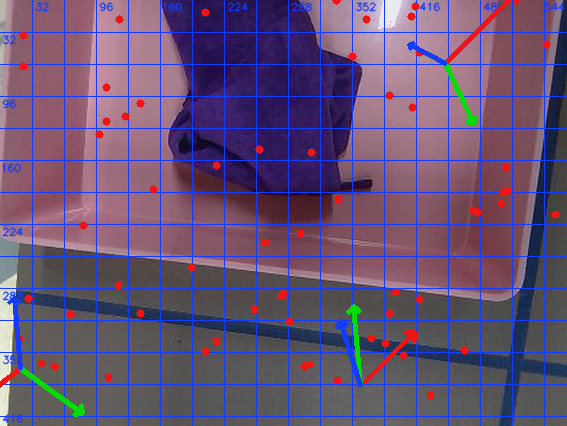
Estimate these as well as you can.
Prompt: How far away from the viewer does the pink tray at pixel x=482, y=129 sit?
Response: Around 41.5 cm

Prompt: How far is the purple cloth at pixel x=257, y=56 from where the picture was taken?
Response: Around 38.0 cm

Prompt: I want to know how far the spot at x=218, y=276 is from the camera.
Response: Around 44.8 cm

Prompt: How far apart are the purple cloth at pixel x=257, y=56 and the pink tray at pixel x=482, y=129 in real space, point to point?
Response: Around 17.2 cm

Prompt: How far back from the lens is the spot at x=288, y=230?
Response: Around 43.5 cm

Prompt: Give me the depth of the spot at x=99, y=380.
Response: Around 46.3 cm

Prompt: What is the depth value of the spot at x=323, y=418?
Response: Around 45.0 cm

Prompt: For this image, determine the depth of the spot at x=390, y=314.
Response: Around 43.9 cm

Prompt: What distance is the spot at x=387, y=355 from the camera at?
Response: Around 44.2 cm

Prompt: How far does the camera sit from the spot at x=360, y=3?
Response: Around 41.6 cm

